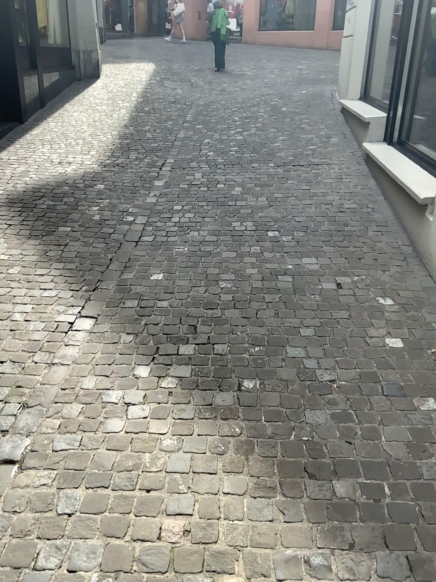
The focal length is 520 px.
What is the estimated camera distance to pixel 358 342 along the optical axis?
110 inches

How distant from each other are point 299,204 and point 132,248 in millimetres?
1669

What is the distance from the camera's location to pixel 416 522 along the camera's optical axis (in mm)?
1763

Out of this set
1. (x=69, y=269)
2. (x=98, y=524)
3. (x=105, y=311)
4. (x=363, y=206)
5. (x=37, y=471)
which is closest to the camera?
(x=98, y=524)

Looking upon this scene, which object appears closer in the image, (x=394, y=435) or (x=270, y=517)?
(x=270, y=517)

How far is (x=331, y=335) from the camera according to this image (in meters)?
2.87

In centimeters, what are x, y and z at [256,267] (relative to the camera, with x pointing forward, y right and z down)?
(367, 27, -17)

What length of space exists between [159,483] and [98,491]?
220 mm

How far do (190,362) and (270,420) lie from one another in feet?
1.95

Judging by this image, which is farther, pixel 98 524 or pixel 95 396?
pixel 95 396

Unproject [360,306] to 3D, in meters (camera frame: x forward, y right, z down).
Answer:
(3.16, 0.87, 0.09)

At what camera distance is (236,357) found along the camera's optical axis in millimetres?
2706

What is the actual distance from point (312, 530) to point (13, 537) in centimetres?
99

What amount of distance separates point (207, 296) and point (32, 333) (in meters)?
1.07

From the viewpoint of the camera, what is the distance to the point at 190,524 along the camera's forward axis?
1.77 meters

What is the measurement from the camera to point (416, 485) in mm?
1903

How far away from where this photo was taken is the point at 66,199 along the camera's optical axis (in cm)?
491

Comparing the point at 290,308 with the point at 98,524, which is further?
the point at 290,308

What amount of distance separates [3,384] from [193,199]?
9.43 feet

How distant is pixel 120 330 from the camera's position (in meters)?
2.94

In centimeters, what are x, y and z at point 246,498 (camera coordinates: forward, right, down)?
(186, 10, 74)

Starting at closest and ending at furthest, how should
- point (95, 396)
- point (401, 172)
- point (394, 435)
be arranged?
point (394, 435)
point (95, 396)
point (401, 172)

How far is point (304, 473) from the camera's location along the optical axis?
1963 millimetres
